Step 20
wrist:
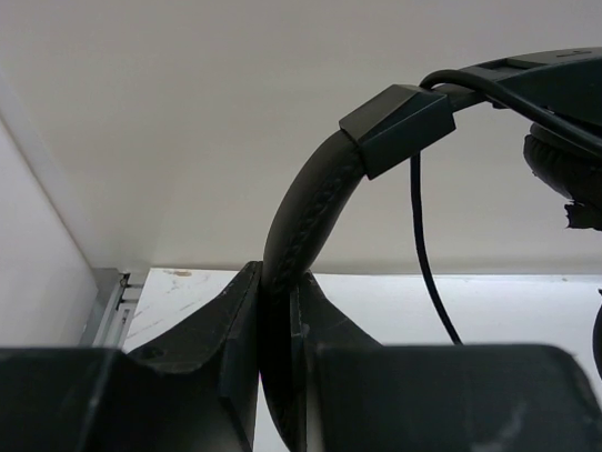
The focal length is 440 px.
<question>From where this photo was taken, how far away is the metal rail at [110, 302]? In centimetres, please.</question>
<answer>About 71.9 cm.</answer>
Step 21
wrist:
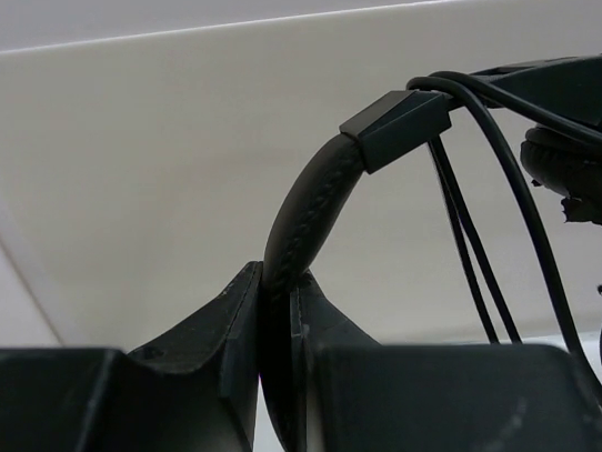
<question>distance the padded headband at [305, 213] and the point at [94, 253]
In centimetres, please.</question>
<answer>About 57.8 cm.</answer>
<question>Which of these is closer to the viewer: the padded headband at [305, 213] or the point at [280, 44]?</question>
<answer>The padded headband at [305, 213].</answer>
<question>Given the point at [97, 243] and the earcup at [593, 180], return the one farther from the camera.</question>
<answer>The point at [97, 243].</answer>
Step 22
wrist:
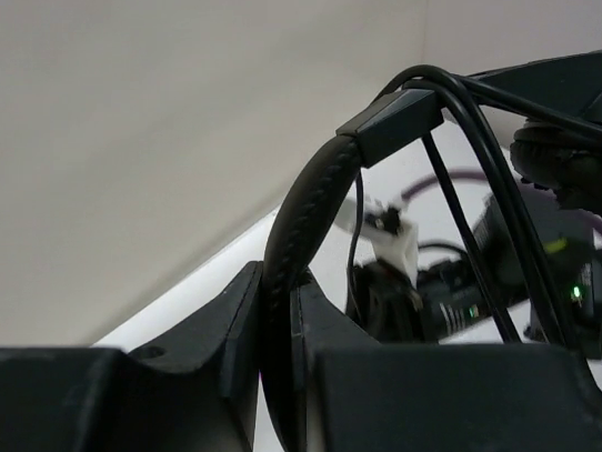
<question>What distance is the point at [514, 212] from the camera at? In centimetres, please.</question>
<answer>About 11.4 cm.</answer>
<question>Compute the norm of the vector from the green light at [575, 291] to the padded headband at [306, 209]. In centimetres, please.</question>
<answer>About 28.2 cm.</answer>
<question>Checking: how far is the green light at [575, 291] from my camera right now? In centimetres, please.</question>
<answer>About 31.0 cm.</answer>
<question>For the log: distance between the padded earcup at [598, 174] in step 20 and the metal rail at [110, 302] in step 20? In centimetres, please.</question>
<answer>About 73.8 cm.</answer>
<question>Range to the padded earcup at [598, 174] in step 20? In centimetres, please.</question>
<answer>About 11.0 cm.</answer>
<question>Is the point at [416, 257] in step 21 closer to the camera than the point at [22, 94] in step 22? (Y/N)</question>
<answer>N.</answer>
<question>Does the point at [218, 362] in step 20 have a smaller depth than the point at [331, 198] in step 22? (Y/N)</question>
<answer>Y.</answer>
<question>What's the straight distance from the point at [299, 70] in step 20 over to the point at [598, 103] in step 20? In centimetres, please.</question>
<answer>About 38.4 cm.</answer>
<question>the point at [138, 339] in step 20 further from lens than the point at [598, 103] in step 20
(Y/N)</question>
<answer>Y.</answer>
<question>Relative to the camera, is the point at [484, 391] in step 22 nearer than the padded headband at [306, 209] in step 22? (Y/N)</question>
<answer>Y.</answer>
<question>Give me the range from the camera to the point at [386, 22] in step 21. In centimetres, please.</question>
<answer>About 44.6 cm.</answer>
